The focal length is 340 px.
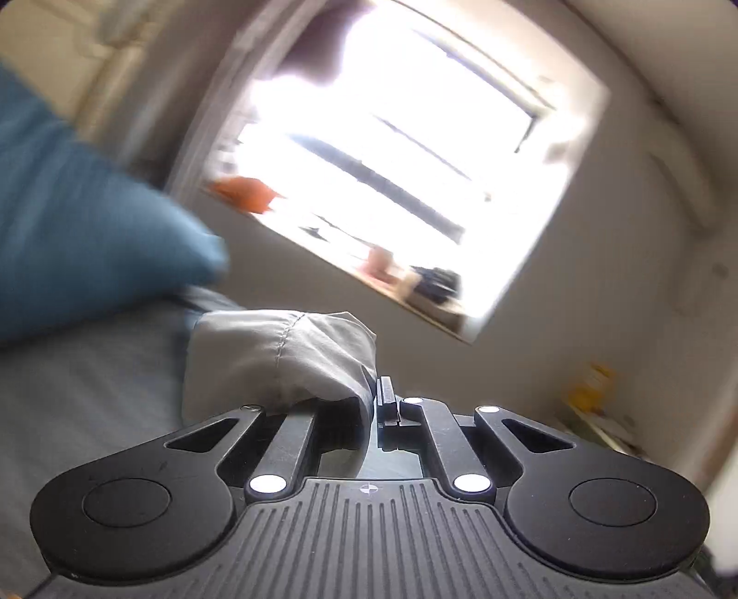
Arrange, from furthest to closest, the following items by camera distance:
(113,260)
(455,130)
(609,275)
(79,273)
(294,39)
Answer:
(455,130) → (609,275) → (294,39) → (113,260) → (79,273)

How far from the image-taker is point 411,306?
5.611ft

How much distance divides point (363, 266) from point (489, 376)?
0.912m

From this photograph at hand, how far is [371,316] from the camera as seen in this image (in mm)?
1603

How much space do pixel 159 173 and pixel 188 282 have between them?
758 millimetres

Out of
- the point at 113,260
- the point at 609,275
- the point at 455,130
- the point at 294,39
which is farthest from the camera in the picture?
the point at 455,130

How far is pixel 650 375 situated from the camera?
5.360 ft

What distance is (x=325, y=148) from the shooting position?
2081mm

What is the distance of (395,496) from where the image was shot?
0.201ft

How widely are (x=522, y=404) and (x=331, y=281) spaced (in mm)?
1253

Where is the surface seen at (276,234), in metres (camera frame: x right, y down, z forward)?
(-0.425, -0.310, 1.477)

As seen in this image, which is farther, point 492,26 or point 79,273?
point 492,26

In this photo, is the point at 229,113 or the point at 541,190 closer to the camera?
the point at 229,113

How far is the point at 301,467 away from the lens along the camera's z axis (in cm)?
6.9

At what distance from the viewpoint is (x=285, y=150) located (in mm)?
2060

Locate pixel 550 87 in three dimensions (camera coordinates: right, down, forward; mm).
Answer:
(1148, -1393, 1675)

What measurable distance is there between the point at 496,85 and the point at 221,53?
173.0 centimetres

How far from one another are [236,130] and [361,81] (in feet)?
2.831

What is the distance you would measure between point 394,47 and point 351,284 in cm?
161.8

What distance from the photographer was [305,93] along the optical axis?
1613 millimetres

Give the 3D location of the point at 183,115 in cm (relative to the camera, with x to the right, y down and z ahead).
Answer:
(-73.5, -73.7, 105.1)

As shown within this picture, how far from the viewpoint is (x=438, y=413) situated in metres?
0.097

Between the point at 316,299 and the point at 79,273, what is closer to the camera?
the point at 79,273
